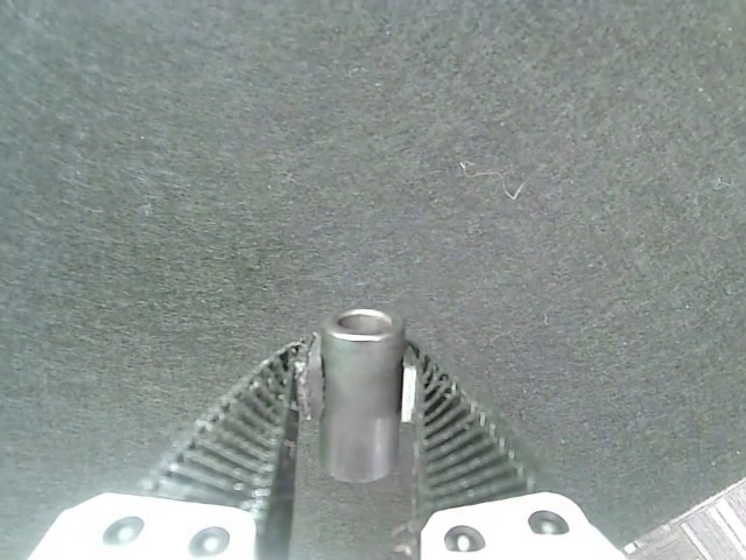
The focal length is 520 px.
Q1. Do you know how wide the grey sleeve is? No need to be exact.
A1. Around 2 centimeters.

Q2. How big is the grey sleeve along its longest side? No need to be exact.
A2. Around 4 centimeters.

